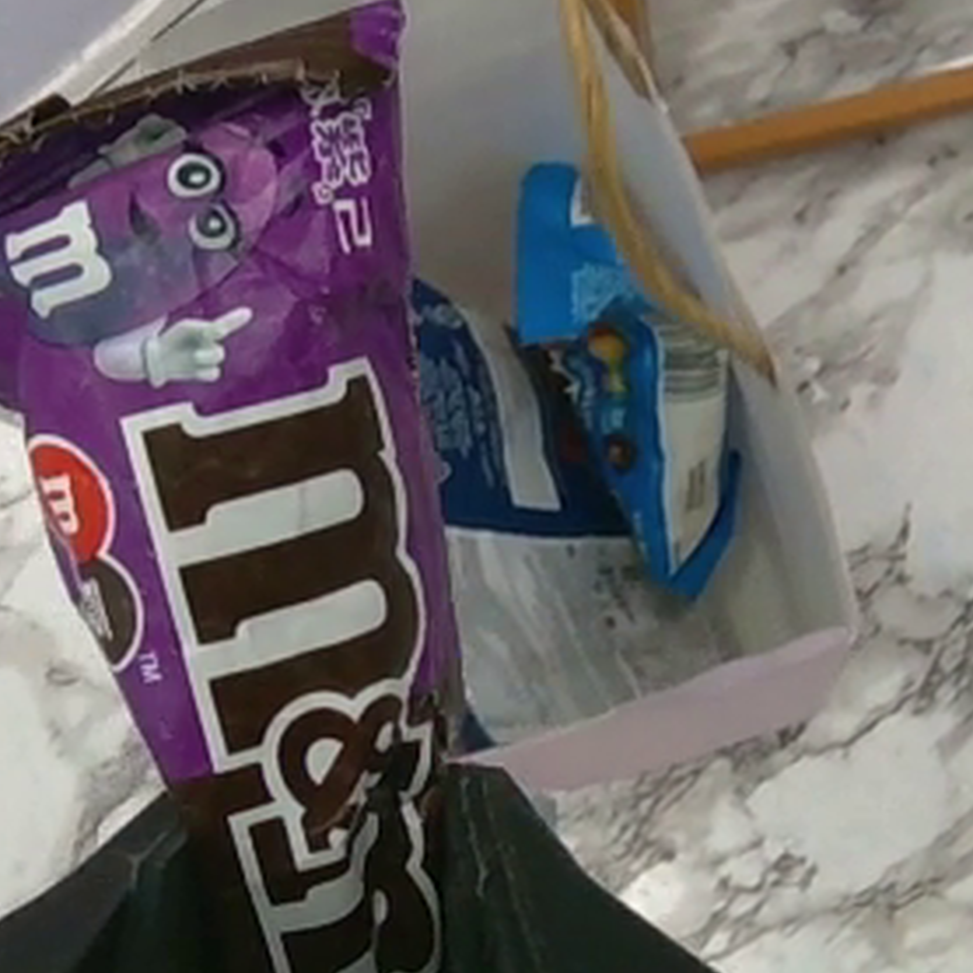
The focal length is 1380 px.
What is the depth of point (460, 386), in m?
0.335
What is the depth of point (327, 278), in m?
0.112
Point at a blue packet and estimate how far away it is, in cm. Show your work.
Location: (645, 383)
Edge pixels: (526, 176), (728, 536)
Size in pixels = sqrt((728 - 526)**2 + (536 - 176)**2) = 413 px
Actual size ~ 11.2 cm
Distance from the camera = focal length * actual size / size in pixels = 1380 * 11.2 / 413 = 37.4 cm
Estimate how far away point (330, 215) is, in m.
0.112
